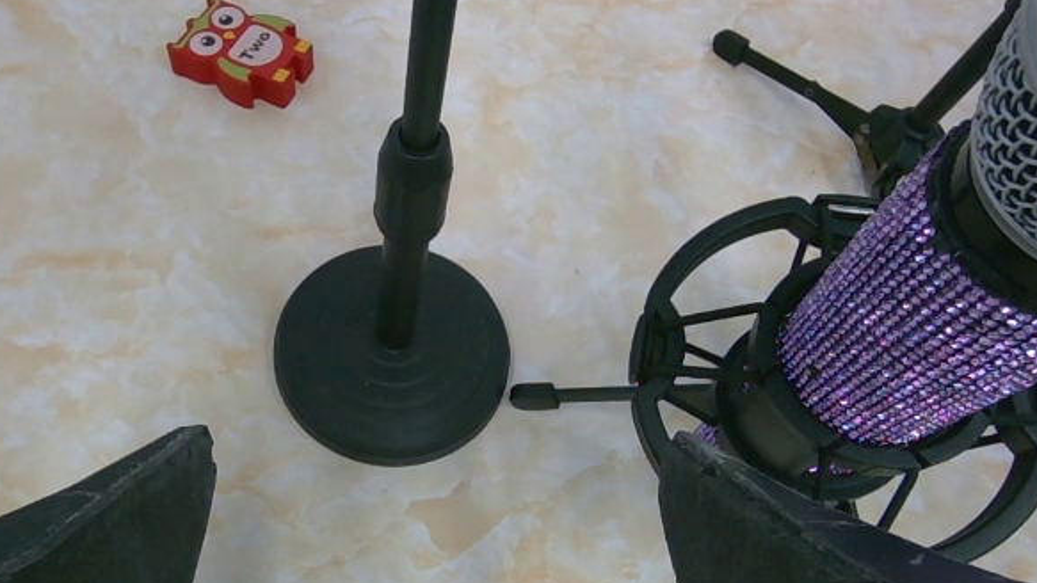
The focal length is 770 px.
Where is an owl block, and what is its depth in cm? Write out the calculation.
Position in the image: (241, 50)
Edges: (188, 25), (301, 81)
Apparent size = √((301 - 188)² + (81 - 25)²) = 126 px
Actual size ≈ 7.1 cm
Distance = focal length · actual size / apparent size = 770 · 7.1 / 126 = 43.4 cm
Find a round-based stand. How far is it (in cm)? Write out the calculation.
Position in the image: (392, 406)
Edges: (274, 343), (507, 372)
Apparent size = √((507 - 274)² + (372 - 343)²) = 235 px
Actual size ≈ 10.8 cm
Distance = focal length · actual size / apparent size = 770 · 10.8 / 235 = 35.4 cm
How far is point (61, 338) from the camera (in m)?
0.356
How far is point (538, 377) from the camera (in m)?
0.370
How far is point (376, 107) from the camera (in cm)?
43.5
